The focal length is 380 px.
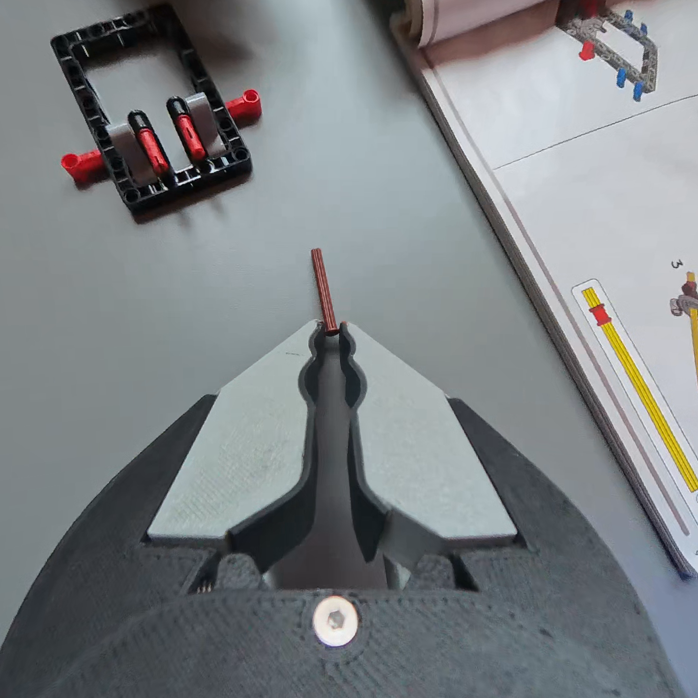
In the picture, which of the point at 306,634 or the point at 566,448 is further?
the point at 566,448

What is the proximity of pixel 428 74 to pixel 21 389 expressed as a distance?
0.220 m

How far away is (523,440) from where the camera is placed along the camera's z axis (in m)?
0.155

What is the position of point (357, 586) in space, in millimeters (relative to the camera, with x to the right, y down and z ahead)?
(2, 88, 136)

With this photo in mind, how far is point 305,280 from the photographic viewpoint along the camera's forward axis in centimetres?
16.0

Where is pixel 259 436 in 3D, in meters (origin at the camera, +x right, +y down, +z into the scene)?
(-0.021, 0.020, 0.082)

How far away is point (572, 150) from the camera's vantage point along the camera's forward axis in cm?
18.3

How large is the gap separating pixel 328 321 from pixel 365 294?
2.1 cm

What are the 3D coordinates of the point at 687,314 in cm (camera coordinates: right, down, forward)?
(14.5, -1.4, 17.1)

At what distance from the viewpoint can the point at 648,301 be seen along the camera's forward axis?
0.559 ft

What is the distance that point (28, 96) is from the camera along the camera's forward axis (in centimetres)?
16.4

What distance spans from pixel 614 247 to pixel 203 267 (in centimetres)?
17.9

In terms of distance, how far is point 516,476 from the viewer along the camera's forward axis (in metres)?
0.076

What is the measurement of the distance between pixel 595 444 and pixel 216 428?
0.151 m

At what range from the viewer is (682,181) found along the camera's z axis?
0.608ft

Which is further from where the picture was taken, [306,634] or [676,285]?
[676,285]

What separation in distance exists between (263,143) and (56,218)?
93mm

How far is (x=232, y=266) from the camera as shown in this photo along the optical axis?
0.518 ft

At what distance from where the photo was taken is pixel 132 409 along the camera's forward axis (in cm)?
14.1

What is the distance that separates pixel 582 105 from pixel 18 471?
0.287 meters
